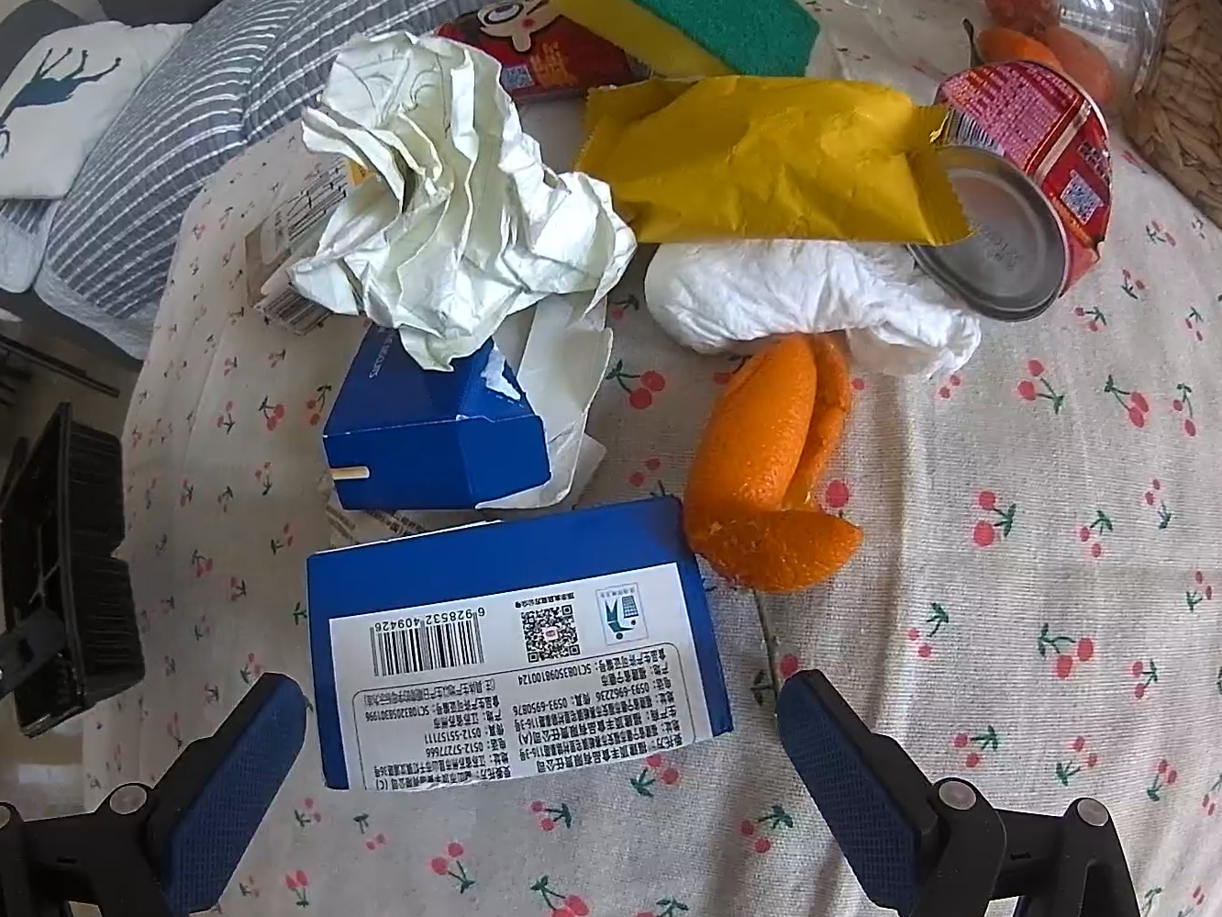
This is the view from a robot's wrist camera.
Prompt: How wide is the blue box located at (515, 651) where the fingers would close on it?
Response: Maybe 2.2 inches.

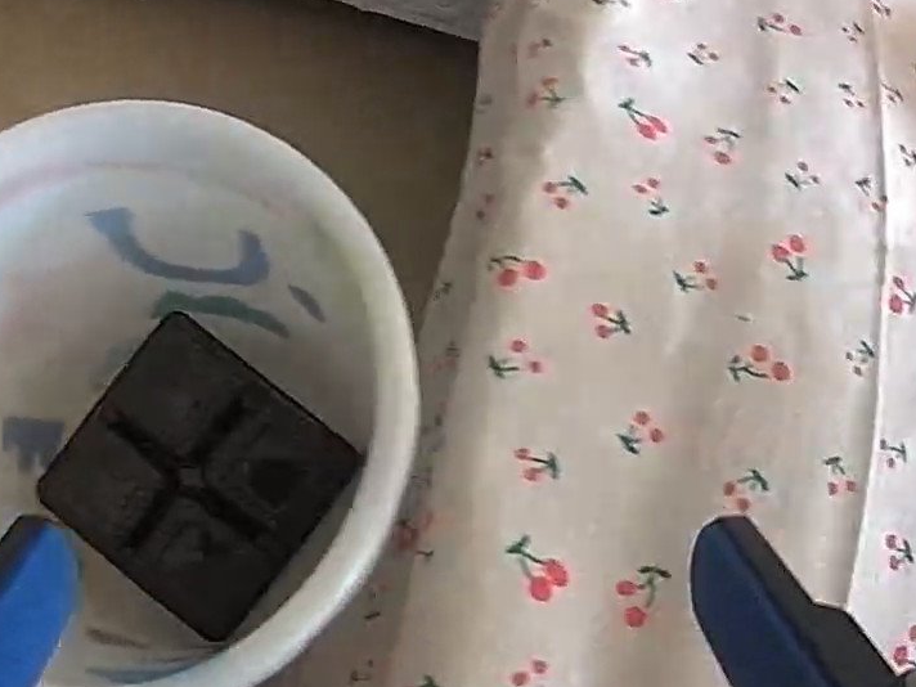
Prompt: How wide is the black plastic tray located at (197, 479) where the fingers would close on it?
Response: Maybe 4.0 inches.

